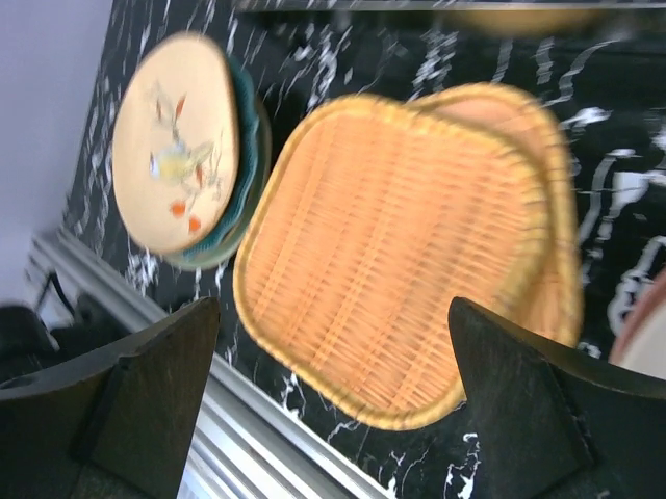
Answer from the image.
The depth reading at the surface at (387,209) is 28.6 centimetres.
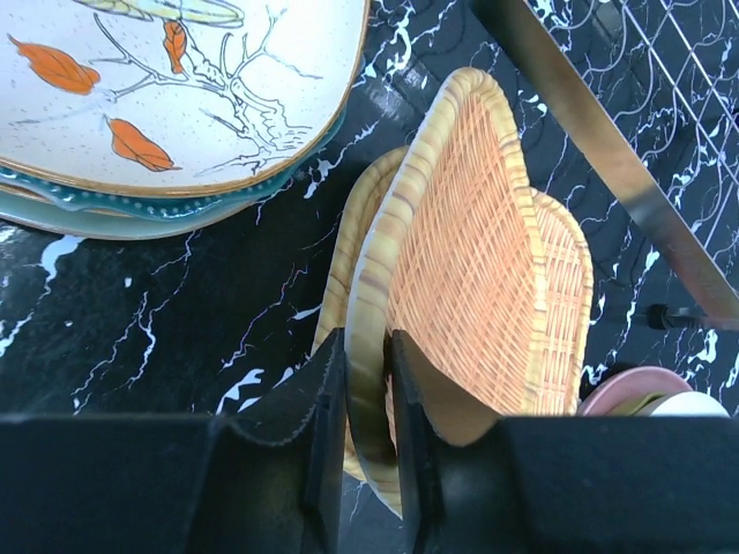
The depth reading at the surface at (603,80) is 37.9 centimetres.
